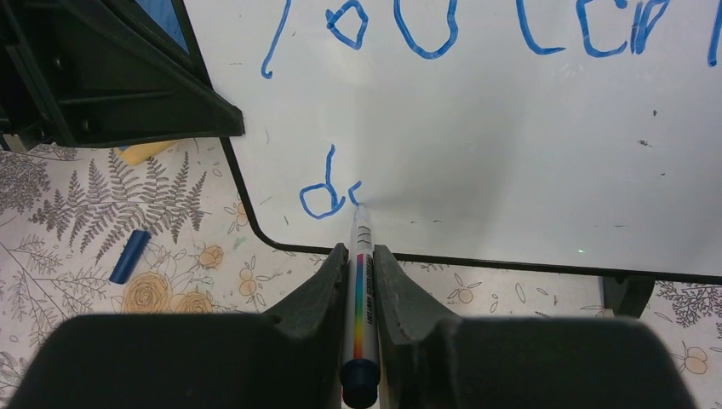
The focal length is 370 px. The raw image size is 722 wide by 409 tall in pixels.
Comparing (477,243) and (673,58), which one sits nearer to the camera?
(673,58)

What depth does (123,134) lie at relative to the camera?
0.192 metres

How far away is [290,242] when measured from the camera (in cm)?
24.7

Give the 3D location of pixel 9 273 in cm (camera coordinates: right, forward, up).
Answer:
(-28.7, 29.4, -5.2)

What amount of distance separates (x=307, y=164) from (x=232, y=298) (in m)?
0.123

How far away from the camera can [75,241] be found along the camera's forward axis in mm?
295

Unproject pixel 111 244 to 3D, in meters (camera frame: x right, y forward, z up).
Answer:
(-0.201, 0.289, -0.028)

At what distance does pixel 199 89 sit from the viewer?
0.183m

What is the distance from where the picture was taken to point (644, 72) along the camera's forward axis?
0.486 feet

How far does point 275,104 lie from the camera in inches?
7.47

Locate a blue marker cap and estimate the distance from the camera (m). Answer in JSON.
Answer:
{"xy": [129, 256], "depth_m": 0.275}

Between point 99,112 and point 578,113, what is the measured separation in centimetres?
23.3

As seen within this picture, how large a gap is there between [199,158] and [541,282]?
27.5 cm

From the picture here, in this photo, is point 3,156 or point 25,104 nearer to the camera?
point 25,104

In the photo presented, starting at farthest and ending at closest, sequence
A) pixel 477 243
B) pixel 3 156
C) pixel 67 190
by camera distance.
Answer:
pixel 3 156, pixel 67 190, pixel 477 243

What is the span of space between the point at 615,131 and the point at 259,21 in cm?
16.8

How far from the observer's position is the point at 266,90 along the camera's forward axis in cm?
18.6

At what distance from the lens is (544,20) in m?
0.144
